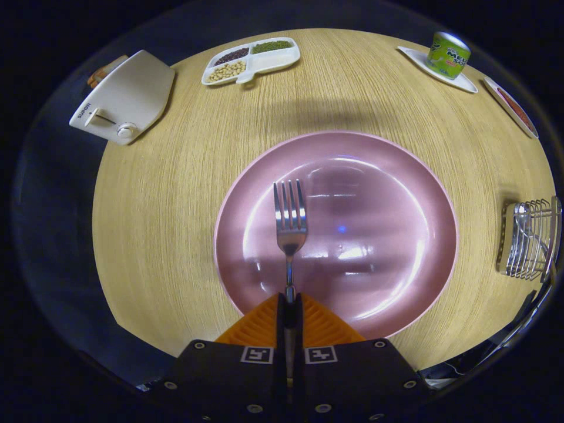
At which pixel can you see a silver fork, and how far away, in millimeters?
(290, 220), 165 millimeters

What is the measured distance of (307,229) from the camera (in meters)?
0.17

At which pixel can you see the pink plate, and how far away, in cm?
(403, 234), 14.8 cm

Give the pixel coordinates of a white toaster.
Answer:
(124, 97)

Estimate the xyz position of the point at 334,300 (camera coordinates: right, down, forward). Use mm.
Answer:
(49, 96, 158)

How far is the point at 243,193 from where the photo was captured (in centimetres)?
16.7

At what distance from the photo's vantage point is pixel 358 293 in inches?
6.05

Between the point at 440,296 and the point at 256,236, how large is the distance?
0.21 metres

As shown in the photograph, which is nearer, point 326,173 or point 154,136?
point 326,173

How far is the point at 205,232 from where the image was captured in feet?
0.66

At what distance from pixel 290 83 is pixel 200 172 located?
17.2 cm

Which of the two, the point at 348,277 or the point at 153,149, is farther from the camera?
the point at 153,149

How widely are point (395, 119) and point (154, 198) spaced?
1.058 ft

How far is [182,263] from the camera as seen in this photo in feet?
0.68

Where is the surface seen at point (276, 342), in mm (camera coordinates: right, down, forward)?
(-4, 72, 72)

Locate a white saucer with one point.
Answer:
(465, 82)

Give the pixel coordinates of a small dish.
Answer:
[510, 107]

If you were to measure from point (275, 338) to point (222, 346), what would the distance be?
2.9cm

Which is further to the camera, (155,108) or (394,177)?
(155,108)

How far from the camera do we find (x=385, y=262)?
15.1cm

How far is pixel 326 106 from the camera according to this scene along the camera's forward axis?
182 millimetres

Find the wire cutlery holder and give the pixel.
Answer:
(530,239)

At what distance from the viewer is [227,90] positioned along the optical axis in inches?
8.39
